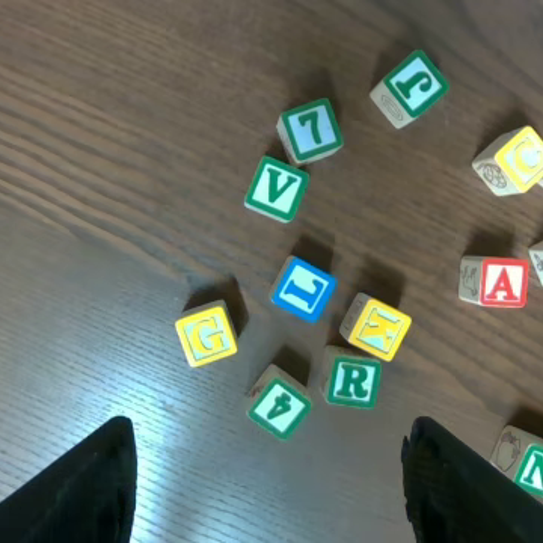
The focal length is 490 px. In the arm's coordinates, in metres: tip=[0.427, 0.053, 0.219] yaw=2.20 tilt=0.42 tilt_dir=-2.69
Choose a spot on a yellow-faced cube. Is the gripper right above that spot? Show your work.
Yellow-faced cube: pixel (204, 325)
Going straight down, the gripper lands at: (236, 307)
Error right in the picture ≈ -0.020 m
Error up in the picture ≈ -0.007 m
Picture right, in the arm's axes = (cos(yaw), sin(yaw)) = (cos(2.20), sin(2.20)) = (-0.589, 0.808)
Picture up, in the arm's axes = (-sin(yaw), cos(yaw)) = (-0.808, -0.589)
Move = error right × picture right + error up × picture up = -0.020 × (-0.589, 0.808) + (-0.007) × (-0.808, -0.589) = (0.017, -0.012) m
Target = tip + move = (0.427, 0.053) + (0.017, -0.012) = (0.444, 0.041) m
Length of the move = √(0.017² + (-0.012)²) = 0.021 m
Lined up (within 0.02 m)? 0.021 ≥ 0.02, so no
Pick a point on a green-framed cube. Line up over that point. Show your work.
Green-framed cube: pixel (308, 127)
Going straight down, the gripper lands at: (236, 307)
Error right in the picture ≈ 0.039 m
Error up in the picture ≈ 0.109 m
Picture right, in the arm's axes = (cos(yaw), sin(yaw)) = (cos(2.20), sin(2.20)) = (-0.589, 0.808)
Picture up, in the arm's axes = (-sin(yaw), cos(yaw)) = (-0.808, -0.589)
Move = error right × picture right + error up × picture up = 0.039 × (-0.589, 0.808) + 0.109 × (-0.808, -0.589) = (-0.111, -0.033) m
Target = tip + move = (0.427, 0.053) + (-0.111, -0.033) = (0.316, 0.020) m
Length of the move = √((-0.111)² + (-0.033)²) = 0.116 m
Lined up to begin with (within 0.02 m)? 0.116 ≥ 0.02, so no
